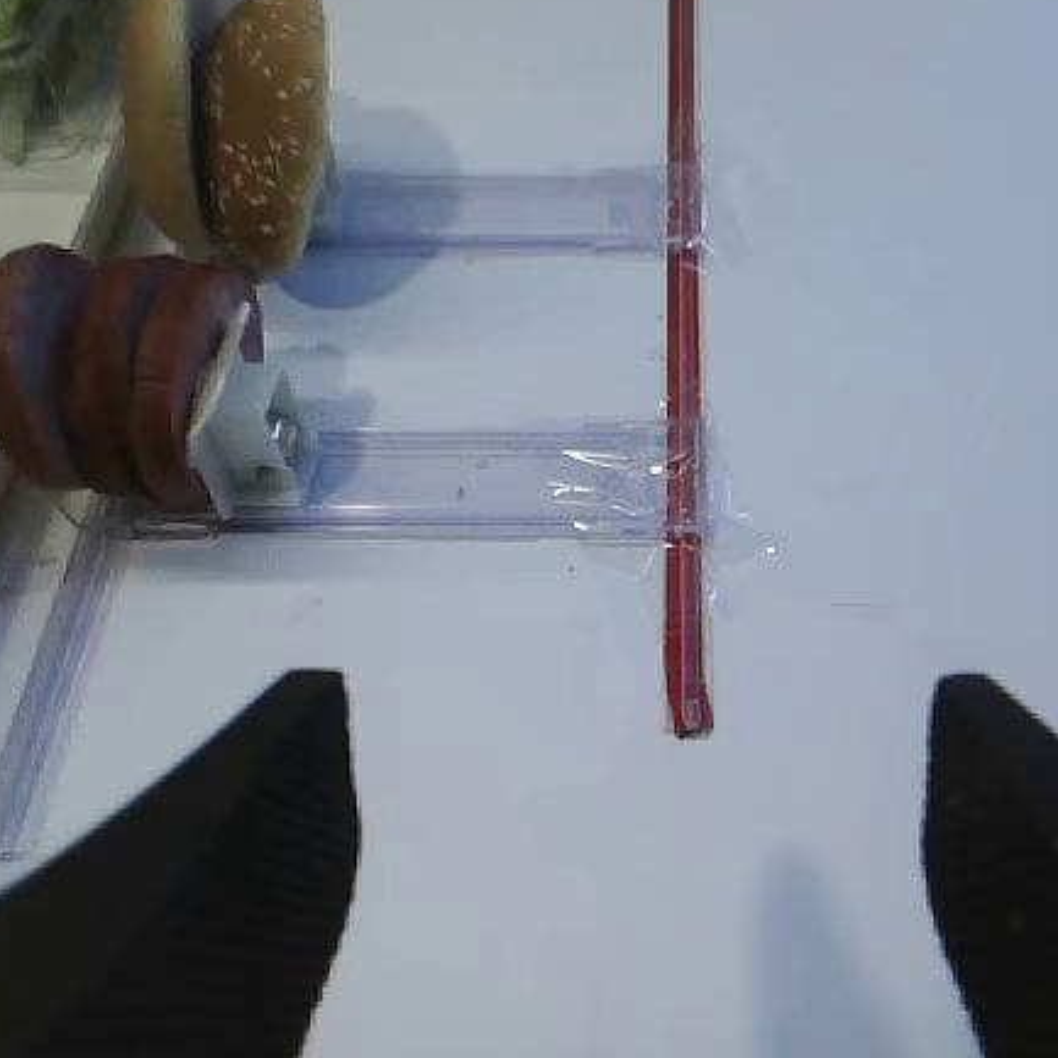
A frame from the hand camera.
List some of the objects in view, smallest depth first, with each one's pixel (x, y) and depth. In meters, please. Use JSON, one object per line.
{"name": "brown burger patty", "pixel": [108, 326], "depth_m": 0.301}
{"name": "brown burger patty", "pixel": [184, 328], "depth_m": 0.303}
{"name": "clear plastic rail", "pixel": [626, 211], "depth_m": 0.418}

